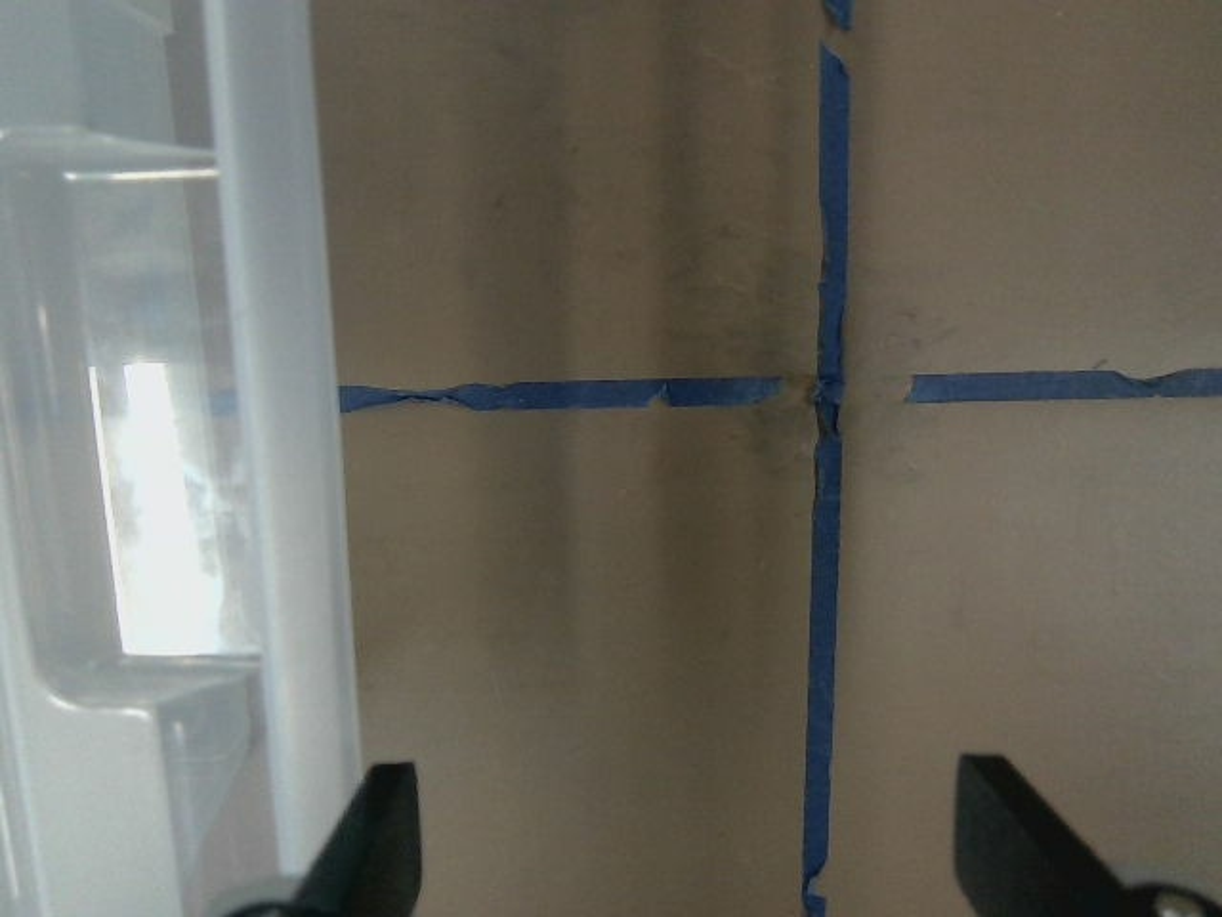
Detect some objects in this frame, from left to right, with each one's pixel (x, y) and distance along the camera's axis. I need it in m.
- blue tape: [745, 390], 0.313 m
- blue tape: [835, 79], 0.292 m
- blue tape: [1190, 383], 0.312 m

